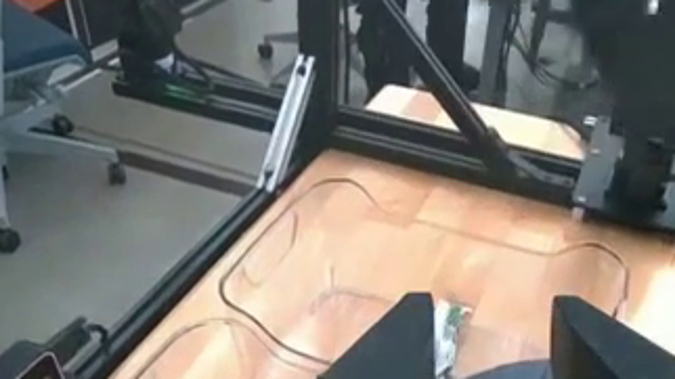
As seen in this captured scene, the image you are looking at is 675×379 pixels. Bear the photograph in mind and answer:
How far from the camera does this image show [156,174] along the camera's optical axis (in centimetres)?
236.9

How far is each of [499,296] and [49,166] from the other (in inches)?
83.25

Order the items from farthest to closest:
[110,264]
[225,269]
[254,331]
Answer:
[110,264] > [225,269] > [254,331]

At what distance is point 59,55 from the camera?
2.208 metres

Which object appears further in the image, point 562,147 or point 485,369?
point 562,147

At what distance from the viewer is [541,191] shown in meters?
0.739

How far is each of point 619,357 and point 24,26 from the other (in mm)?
2447

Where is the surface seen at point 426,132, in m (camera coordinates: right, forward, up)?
(0.110, 0.825, 0.068)

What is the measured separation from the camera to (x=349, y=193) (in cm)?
75.9

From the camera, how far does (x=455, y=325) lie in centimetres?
57.2

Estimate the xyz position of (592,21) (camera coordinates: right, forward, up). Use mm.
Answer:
(110, 286, 72)

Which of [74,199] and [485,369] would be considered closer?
[485,369]

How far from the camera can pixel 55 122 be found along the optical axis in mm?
2546

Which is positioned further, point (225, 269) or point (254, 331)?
point (225, 269)

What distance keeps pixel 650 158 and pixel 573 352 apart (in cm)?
64.2

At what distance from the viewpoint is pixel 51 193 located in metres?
2.272

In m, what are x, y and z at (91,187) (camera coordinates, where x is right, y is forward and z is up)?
(-0.775, 2.300, 0.002)

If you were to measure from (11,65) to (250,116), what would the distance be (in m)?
1.477

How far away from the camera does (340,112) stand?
0.839 metres

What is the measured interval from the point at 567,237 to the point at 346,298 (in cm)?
24.7

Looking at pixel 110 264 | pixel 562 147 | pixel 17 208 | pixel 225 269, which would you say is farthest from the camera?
pixel 17 208

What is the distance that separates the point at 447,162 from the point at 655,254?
25.1cm

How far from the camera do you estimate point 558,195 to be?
28.76 inches
